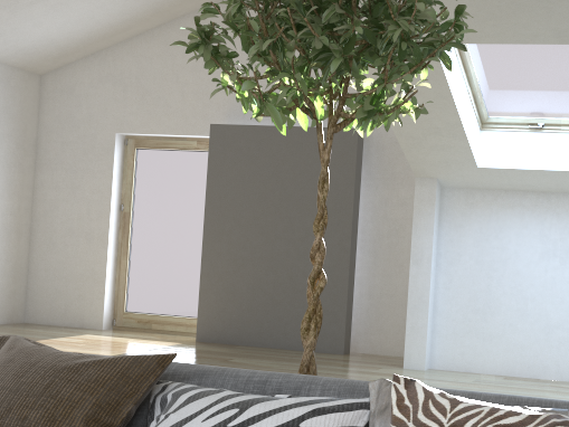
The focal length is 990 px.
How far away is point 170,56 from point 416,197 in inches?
141

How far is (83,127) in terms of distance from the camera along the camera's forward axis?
11.4 m

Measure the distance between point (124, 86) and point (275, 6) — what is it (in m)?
8.72

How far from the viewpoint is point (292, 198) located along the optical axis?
1005cm

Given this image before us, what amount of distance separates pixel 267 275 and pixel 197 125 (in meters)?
1.89

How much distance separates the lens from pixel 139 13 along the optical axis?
1068cm

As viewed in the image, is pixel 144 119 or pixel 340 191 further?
pixel 144 119

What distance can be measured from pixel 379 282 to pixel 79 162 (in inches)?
145

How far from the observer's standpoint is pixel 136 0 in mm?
10348

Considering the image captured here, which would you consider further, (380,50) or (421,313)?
(421,313)

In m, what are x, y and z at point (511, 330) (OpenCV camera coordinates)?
(2.00, 1.04, 8.60)

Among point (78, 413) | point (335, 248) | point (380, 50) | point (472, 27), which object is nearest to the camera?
point (78, 413)

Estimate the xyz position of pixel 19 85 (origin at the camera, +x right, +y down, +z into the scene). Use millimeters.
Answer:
(-2827, -1374, 11305)

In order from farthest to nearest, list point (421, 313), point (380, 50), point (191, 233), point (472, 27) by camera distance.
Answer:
point (191, 233)
point (421, 313)
point (472, 27)
point (380, 50)

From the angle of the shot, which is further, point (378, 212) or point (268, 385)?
point (378, 212)

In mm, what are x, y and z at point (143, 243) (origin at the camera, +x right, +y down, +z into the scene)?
(-1532, 333, 11275)

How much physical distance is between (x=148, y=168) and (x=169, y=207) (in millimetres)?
512

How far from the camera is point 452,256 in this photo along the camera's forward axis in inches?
348

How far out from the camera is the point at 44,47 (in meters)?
10.9

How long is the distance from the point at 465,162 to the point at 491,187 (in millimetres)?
481

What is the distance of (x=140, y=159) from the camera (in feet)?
37.2

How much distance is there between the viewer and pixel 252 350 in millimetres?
9732

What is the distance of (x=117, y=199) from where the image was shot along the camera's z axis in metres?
11.3
